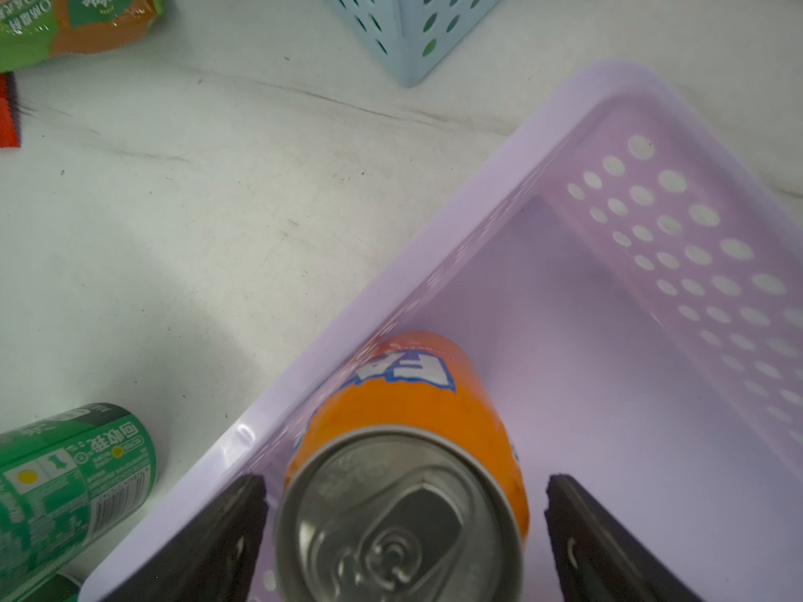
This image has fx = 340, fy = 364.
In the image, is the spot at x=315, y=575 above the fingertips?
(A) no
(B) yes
(A) no
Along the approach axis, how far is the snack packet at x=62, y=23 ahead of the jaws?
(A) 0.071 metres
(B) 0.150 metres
(B) 0.150 metres
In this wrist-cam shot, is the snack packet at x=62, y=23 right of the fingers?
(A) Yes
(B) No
(B) No
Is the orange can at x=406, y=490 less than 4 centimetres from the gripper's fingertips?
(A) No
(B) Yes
(B) Yes
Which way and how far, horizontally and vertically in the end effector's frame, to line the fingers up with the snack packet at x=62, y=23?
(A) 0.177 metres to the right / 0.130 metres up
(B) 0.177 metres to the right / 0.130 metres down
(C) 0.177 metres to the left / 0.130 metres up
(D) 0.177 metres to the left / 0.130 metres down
(C) 0.177 metres to the left / 0.130 metres up
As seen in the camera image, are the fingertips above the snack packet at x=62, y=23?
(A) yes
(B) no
(B) no
